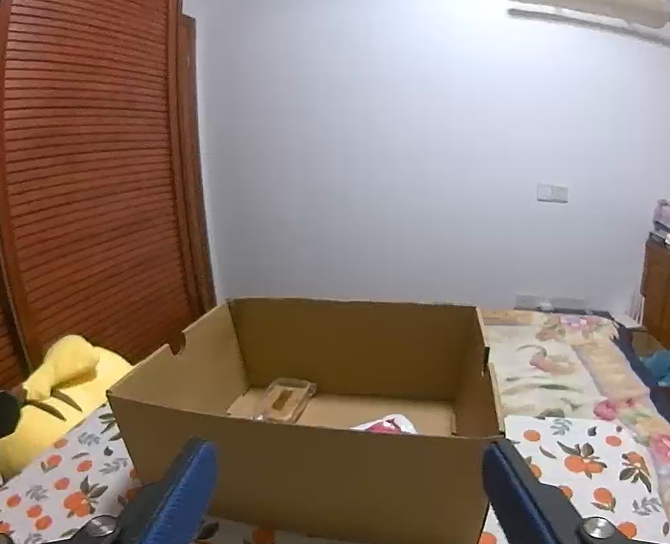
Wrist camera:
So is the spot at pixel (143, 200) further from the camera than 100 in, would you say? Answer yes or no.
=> no
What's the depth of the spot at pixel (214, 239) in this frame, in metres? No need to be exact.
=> 2.49 m or so.
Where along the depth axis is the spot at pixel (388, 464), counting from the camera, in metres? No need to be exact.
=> Roughly 0.24 m from the viewpoint.
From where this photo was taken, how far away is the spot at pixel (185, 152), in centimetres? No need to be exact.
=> Close to 133 cm.
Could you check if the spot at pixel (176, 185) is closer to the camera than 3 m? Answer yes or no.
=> yes
